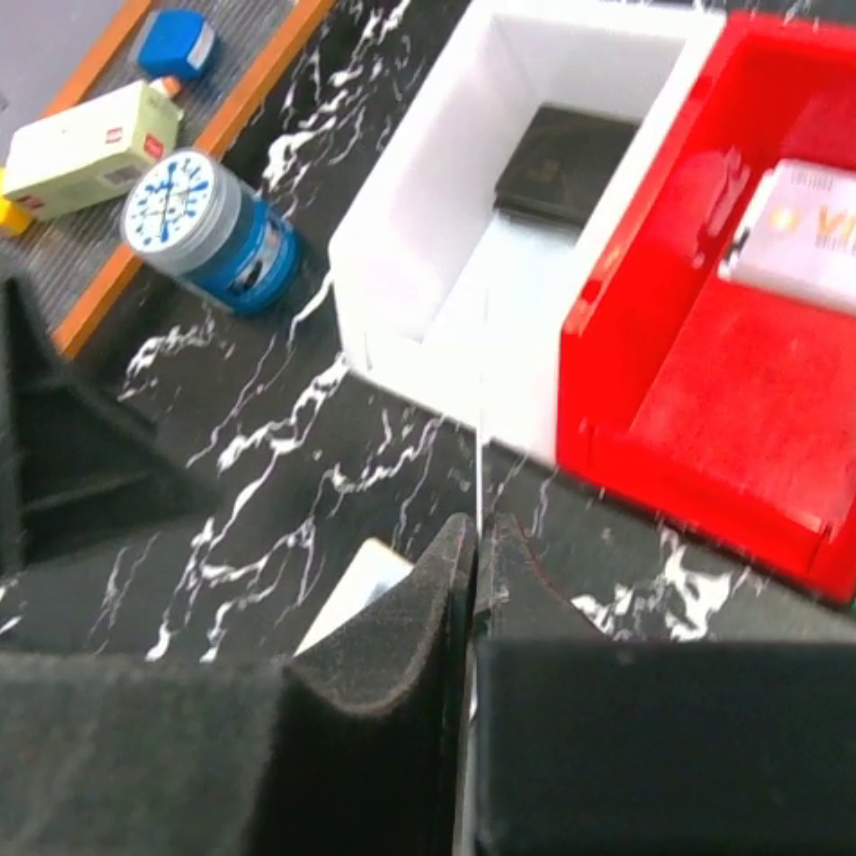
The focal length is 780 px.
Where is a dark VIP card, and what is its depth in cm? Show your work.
Position in the image: (572, 144)
Edge pixels: (533, 218), (589, 115)
Span in pixels = sqrt((589 - 533)^2 + (218 - 115)^2) = 117 px
Physical span ≈ 5.8 cm
Depth = focal length * physical span / span in pixels = 780 * 5.8 / 117 = 38.7 cm
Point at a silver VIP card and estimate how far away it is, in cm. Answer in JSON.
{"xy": [849, 238], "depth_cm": 31.8}
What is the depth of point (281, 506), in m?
0.400
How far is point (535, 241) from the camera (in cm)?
39.0
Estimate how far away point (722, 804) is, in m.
0.030
